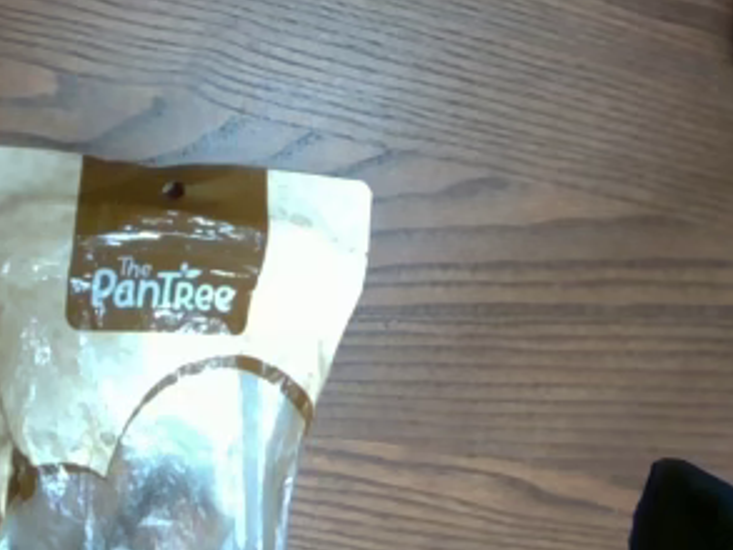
In this image, is the spot at pixel (x=574, y=306) over 0.81 metres away from the camera? Write 1 for yes and 0 for no.
0
In this image, is the spot at pixel (x=686, y=203) over 0.2 metres away from the camera? Write 1 for yes and 0 for no.
1
In this image, is the spot at pixel (x=198, y=66) over 0.2 metres away from the camera? Write 1 for yes and 0 for no.
1
In this image, is the spot at pixel (x=669, y=431) over 0.3 metres away from the camera? Write 1 for yes and 0 for no.
1
In this image, is the spot at pixel (x=138, y=98) over 0.1 metres away from the camera? Write 1 for yes and 0 for no.
1
In this image, is the spot at pixel (x=469, y=436) over 0.57 metres away from the camera? Write 1 for yes and 0 for no.
0
